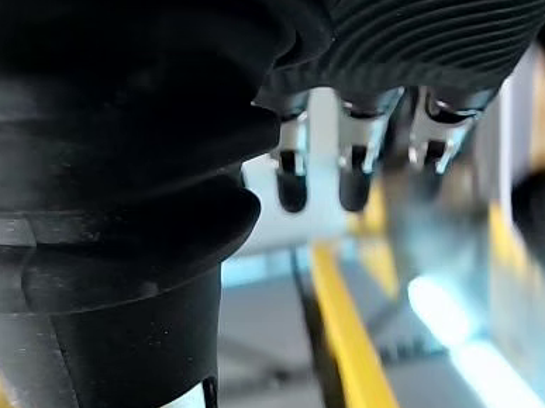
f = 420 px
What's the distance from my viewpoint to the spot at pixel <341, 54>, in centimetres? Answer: 8.9 centimetres
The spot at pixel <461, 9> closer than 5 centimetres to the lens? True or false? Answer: False
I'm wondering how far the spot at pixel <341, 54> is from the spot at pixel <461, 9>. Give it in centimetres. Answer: 2.3 centimetres
